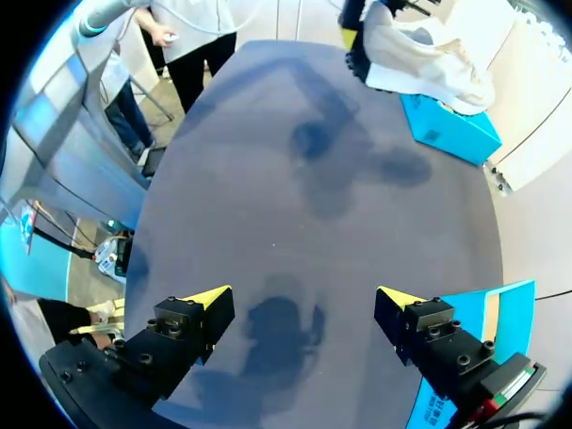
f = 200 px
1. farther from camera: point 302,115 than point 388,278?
Yes.
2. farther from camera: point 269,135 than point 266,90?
No.
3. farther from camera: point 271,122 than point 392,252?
Yes.
